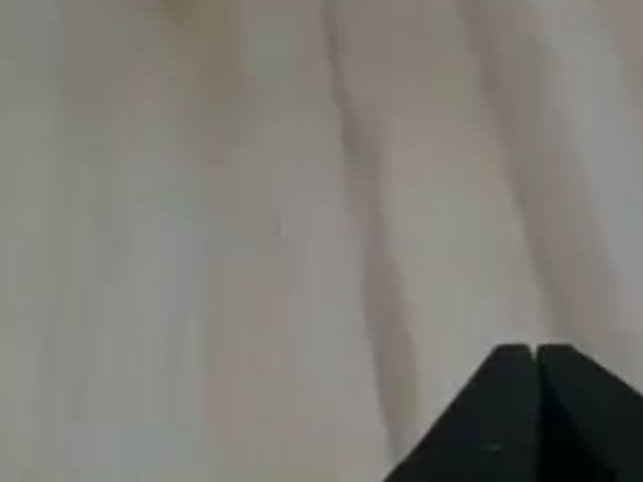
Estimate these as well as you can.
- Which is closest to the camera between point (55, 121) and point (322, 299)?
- Point (322, 299)
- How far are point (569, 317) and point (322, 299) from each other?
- 6.9 cm
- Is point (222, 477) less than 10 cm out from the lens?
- No
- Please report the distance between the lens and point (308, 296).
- 26.7 cm
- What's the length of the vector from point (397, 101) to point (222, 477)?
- 12.7 cm
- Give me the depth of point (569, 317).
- 24.6 cm
